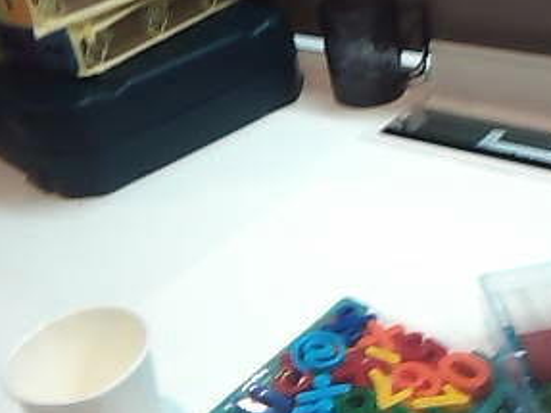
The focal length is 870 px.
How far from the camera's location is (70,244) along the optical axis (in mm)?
724

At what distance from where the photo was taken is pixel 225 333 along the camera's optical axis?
0.587 m

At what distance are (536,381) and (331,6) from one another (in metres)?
0.479

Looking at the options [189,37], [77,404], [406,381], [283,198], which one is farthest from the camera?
[189,37]

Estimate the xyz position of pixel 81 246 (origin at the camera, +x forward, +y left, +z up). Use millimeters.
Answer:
(717, 152, -31)

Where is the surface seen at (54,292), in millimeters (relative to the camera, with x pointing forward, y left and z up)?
(667, 160, -62)

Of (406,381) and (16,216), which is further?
(16,216)

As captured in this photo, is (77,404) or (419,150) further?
(419,150)

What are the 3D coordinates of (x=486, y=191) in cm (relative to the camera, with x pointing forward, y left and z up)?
(67.6, -16.6, 1.2)

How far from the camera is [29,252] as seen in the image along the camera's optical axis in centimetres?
72.3

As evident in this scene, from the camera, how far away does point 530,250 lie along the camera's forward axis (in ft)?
1.963

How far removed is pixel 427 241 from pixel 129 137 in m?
0.289

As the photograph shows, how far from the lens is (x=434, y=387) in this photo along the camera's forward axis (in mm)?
489

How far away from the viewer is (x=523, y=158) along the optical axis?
2.326ft

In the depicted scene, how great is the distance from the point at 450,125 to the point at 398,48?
0.102 meters

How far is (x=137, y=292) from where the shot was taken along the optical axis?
2.121ft

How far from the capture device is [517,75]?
0.765 meters

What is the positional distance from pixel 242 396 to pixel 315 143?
0.320 m

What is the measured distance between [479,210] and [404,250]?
0.073 metres

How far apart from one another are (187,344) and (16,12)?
1.122ft

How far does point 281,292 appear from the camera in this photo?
613 mm

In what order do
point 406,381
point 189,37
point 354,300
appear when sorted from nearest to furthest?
point 406,381 → point 354,300 → point 189,37

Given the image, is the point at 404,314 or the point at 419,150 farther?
the point at 419,150
